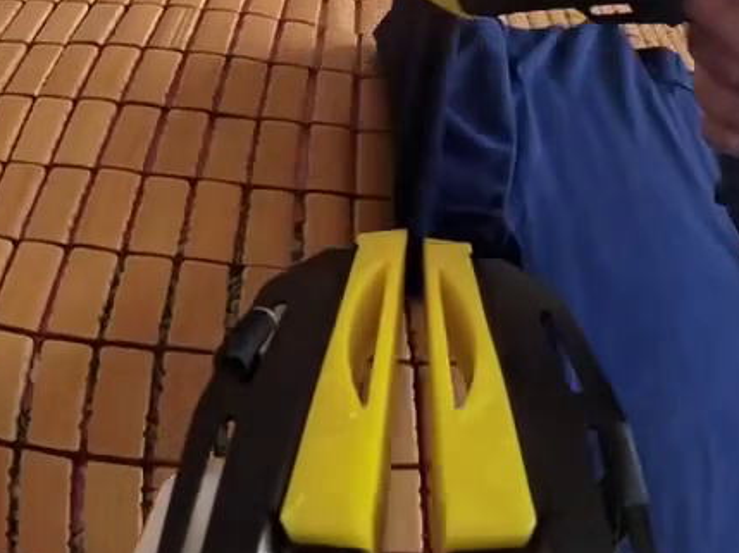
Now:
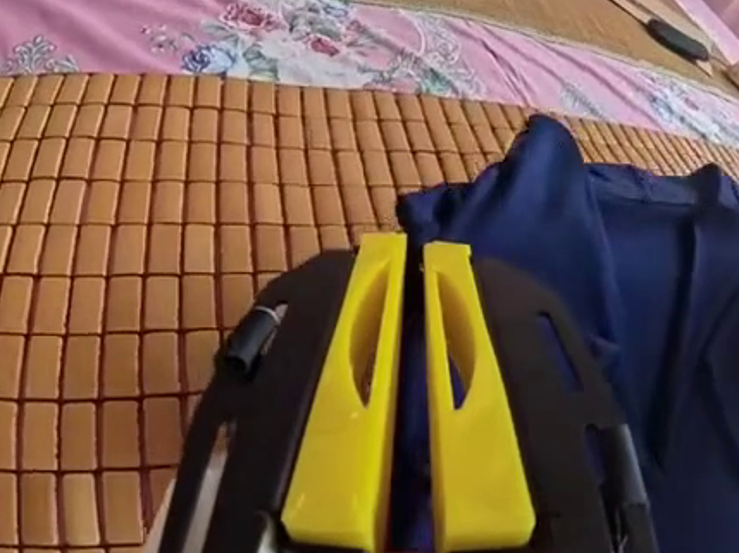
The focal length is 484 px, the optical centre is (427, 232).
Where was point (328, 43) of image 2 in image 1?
out of view
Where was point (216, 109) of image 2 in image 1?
out of view
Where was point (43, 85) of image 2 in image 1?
out of view
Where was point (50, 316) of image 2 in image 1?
out of view
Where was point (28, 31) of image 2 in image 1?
out of view
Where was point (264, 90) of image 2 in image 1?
out of view
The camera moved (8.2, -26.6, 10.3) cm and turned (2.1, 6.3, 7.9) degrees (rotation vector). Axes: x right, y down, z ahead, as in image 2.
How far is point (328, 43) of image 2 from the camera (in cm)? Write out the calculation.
Match in image 1: out of view, so can't triangulate
Estimated depth ≈ 51.4 cm
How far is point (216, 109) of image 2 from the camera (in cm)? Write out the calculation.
Match in image 1: out of view, so can't triangulate
Estimated depth ≈ 39.9 cm
